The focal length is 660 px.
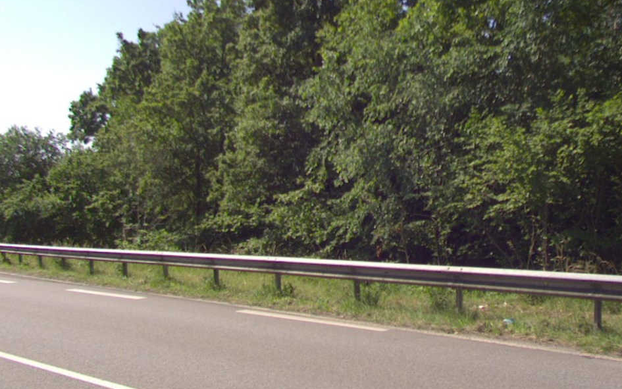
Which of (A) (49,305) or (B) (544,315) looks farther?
(A) (49,305)

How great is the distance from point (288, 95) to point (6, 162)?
114 ft

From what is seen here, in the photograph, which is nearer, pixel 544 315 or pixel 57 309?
pixel 544 315

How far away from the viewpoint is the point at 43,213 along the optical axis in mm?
46803

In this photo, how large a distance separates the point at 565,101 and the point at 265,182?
14.4 meters

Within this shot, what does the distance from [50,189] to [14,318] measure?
4273cm

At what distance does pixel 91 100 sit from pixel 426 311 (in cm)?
5739

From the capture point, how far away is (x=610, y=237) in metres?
12.8

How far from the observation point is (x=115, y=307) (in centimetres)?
1184

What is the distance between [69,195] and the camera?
4687 centimetres

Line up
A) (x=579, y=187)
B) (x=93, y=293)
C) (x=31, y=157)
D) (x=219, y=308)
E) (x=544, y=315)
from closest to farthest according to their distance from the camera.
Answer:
(x=544, y=315), (x=219, y=308), (x=579, y=187), (x=93, y=293), (x=31, y=157)

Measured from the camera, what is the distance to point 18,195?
4624 centimetres

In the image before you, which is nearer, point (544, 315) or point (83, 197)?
point (544, 315)

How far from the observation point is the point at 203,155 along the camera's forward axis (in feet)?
130

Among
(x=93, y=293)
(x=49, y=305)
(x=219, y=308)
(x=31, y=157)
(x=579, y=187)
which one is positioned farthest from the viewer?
(x=31, y=157)

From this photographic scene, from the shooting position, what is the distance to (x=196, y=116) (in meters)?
35.5

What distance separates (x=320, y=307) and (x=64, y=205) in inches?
1585

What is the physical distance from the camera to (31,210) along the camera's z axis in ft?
157

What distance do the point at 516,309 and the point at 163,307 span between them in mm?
5986

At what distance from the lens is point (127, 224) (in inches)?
1782

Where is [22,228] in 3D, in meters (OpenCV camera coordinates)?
(-21.09, 2.46, 49.94)

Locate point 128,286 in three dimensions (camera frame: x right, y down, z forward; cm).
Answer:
(-408, 201, 1500)

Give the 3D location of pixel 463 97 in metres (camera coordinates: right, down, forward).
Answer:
(3.60, -2.22, 15.24)
